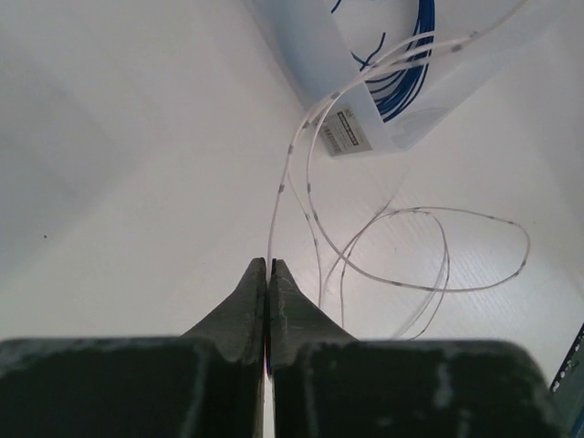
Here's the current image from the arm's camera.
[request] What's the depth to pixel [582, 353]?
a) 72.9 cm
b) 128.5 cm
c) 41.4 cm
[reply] c
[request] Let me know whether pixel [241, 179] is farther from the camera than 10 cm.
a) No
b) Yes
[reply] b
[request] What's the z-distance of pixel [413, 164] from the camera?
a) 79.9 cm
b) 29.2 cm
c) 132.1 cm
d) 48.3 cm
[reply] b
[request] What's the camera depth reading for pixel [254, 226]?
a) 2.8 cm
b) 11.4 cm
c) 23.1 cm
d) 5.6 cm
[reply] c
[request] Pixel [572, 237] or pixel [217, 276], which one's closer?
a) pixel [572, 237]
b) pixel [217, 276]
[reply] b
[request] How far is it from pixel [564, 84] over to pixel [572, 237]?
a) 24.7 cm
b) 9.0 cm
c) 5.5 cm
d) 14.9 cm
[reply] d
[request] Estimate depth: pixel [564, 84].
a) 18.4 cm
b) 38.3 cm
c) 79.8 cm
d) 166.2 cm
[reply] b
